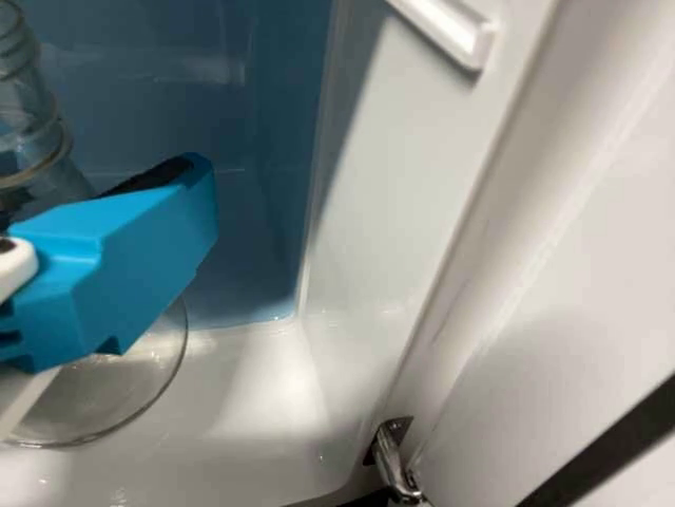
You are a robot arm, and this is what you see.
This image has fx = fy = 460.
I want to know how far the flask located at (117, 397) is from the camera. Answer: ~7.2 inches.
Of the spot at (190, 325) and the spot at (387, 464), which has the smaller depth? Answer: The spot at (387, 464).
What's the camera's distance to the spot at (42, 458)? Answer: ~6.7 inches.
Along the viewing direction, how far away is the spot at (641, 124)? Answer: ~2.6 inches.
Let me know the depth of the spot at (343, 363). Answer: ~6.4 inches.
